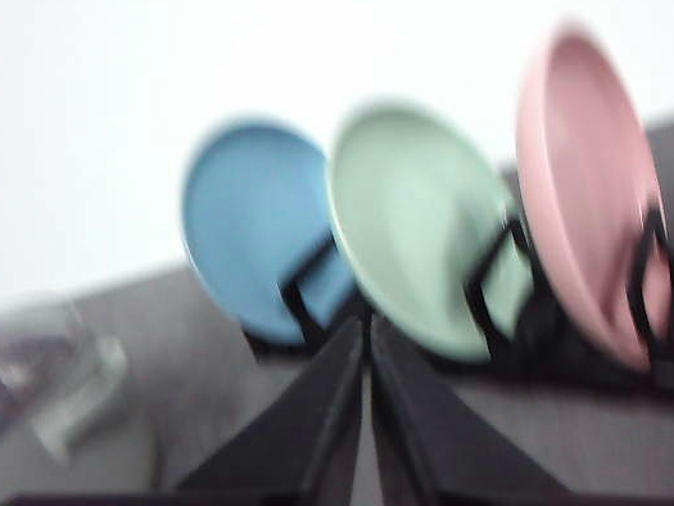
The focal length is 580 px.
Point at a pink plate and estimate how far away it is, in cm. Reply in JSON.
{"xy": [588, 176], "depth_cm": 40.6}
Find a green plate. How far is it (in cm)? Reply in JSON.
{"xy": [420, 204], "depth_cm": 47.1}
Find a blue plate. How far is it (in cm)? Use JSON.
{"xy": [254, 202], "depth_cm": 54.8}
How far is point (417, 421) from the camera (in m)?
0.082
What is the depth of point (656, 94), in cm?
69.5
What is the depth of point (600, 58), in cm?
40.8
